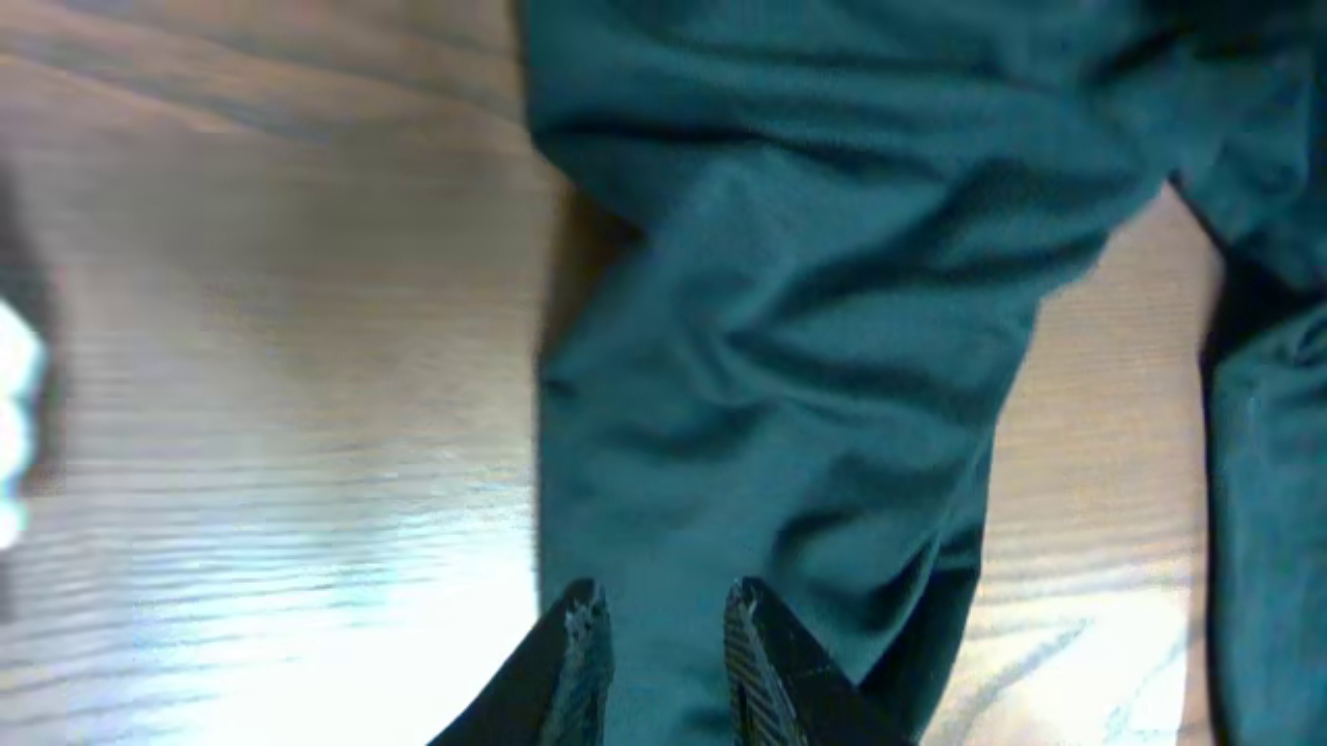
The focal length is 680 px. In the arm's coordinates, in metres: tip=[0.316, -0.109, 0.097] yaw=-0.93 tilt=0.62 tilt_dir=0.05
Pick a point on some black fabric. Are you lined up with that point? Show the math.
Black fabric: at (873, 162)
Spot straight below the gripper: (525, 502)
Gap right in the image ≈ 0.117 m
Gap up in the image ≈ 0.115 m
Image right, in the arm's axes = (cos(yaw), sin(yaw)) = (cos(-0.93), sin(-0.93)) = (0.598, -0.802)
Image up, in the arm's axes = (-sin(yaw), cos(yaw)) = (0.802, 0.598)
Move = gap right · image right + gap up · image up = 0.117 · (0.598, -0.802) + 0.115 · (0.802, 0.598) = (0.162, -0.025) m
Target = tip + move = (0.316, -0.109) + (0.162, -0.025) = (0.478, -0.134) m
Distance to move = √(0.162² + (-0.025)²) = 0.164 m
Lined up (within 0.02 m)? 0.164 ≥ 0.02, so no
